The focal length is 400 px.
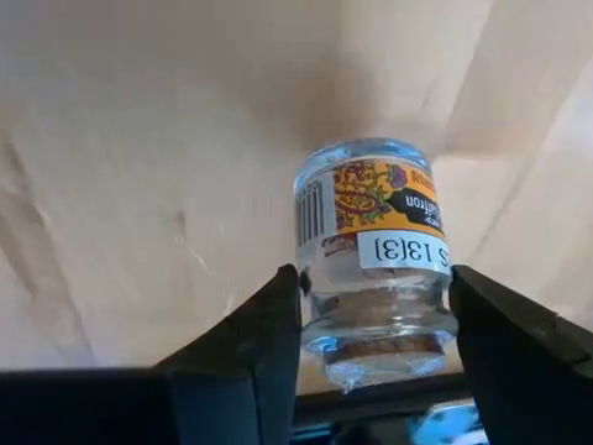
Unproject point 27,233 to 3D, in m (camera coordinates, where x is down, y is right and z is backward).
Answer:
(0.004, -0.091, -0.145)

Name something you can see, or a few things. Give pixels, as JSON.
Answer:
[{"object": "small glass jar", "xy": [371, 247]}]

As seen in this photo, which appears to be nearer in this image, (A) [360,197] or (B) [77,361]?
(A) [360,197]

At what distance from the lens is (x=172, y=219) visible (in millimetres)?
150

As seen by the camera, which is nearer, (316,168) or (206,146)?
(316,168)

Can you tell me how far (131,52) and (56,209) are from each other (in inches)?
2.42

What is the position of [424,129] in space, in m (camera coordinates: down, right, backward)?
(-0.034, 0.046, -0.140)

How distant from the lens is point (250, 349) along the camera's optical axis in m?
0.064

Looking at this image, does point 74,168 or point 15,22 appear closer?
point 15,22

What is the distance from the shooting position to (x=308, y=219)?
0.335ft

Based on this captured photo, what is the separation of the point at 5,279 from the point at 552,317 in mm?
177

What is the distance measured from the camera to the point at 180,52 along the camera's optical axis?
114 mm

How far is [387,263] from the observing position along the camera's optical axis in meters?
0.087

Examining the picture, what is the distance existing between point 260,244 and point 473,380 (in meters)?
0.099

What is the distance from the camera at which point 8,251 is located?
0.148m

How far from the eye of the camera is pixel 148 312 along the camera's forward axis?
18.0 cm

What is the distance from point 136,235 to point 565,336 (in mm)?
138

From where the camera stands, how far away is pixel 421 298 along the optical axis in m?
0.088
